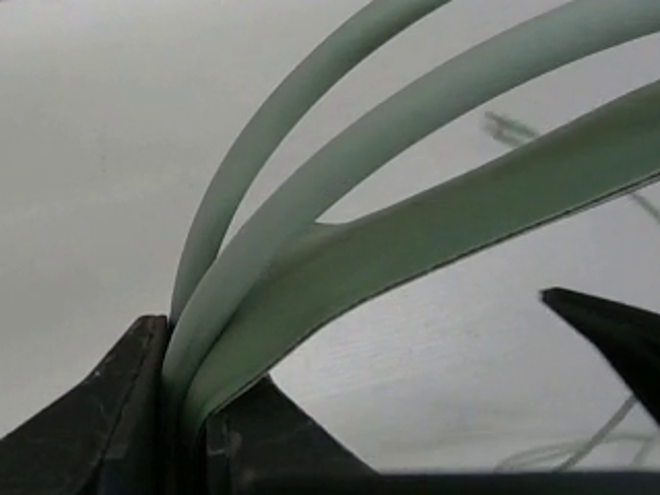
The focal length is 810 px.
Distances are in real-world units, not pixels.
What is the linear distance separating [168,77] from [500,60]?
1.934ft

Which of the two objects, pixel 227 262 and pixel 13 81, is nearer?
pixel 227 262

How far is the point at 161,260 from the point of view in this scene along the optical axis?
1.977ft

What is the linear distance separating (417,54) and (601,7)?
65.1 centimetres

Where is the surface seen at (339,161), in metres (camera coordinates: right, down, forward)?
(0.001, -0.011, 0.104)

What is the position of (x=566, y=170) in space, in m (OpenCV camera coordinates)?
(0.028, -0.009, 0.101)

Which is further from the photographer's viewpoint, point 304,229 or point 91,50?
point 91,50

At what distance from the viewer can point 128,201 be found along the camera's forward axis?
24.07 inches

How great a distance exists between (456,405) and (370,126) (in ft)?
1.78

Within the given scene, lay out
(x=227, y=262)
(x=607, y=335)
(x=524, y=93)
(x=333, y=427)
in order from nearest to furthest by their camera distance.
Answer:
(x=227, y=262) → (x=607, y=335) → (x=333, y=427) → (x=524, y=93)

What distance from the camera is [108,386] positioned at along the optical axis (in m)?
0.10

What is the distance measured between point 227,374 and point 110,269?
0.51 metres

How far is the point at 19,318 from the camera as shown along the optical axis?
56.0 cm

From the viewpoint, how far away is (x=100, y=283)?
58.4cm

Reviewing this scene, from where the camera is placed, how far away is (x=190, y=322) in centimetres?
10.9

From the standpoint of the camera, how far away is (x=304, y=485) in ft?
0.11

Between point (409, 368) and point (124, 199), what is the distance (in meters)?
0.25

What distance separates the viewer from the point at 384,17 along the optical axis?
5.05 inches

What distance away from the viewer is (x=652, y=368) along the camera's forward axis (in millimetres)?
319

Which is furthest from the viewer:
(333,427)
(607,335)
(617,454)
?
(617,454)

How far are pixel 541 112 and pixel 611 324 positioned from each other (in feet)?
1.48

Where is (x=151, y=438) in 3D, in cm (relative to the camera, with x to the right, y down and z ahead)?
(-2.0, 2.2, 9.1)

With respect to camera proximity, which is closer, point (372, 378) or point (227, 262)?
point (227, 262)
